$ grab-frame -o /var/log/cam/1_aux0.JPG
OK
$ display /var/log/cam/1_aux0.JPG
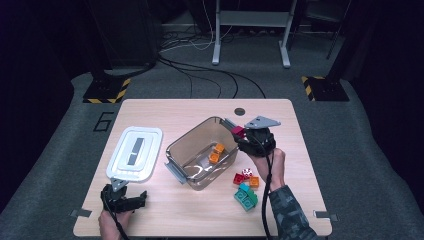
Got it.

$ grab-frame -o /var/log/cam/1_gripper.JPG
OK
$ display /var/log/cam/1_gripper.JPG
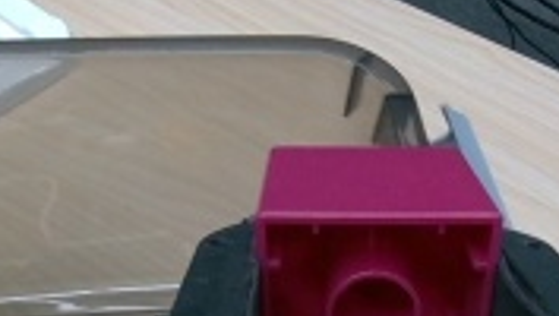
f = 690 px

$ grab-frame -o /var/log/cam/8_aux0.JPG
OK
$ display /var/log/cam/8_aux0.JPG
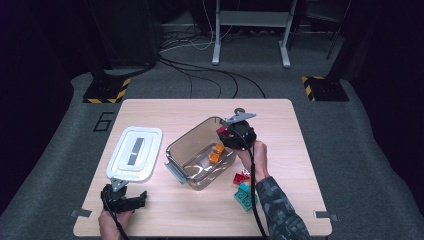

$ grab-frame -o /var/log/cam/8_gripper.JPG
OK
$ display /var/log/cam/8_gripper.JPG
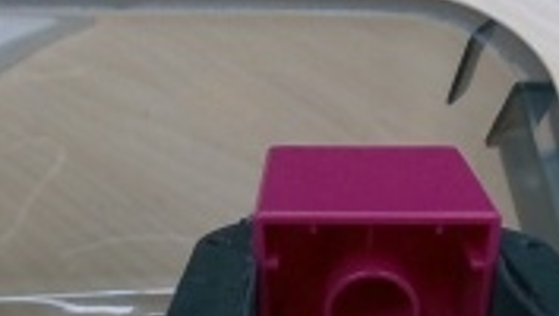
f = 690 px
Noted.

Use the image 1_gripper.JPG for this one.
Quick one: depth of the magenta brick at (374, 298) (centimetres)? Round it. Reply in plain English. Approximately 9 centimetres.
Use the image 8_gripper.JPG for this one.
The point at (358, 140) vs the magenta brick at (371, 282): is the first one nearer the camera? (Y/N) N
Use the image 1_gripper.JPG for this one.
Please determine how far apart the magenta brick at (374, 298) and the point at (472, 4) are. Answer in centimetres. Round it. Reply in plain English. It's about 170 centimetres.
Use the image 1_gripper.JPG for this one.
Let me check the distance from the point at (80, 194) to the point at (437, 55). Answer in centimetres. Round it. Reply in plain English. That's roughly 28 centimetres.
